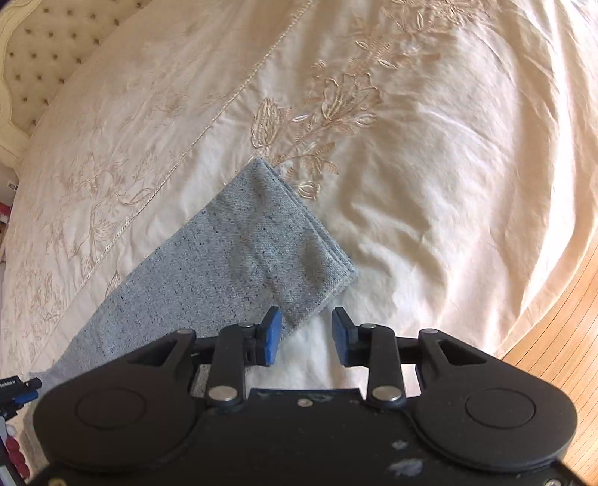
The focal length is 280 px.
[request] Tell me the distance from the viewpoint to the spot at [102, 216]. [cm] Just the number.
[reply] 34.4
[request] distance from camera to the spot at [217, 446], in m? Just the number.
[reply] 0.040
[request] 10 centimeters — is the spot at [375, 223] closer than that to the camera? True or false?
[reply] false
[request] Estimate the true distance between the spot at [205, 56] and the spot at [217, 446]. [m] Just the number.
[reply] 0.537
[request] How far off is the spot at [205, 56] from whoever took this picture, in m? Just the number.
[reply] 0.387
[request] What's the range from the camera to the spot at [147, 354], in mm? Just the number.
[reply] 70
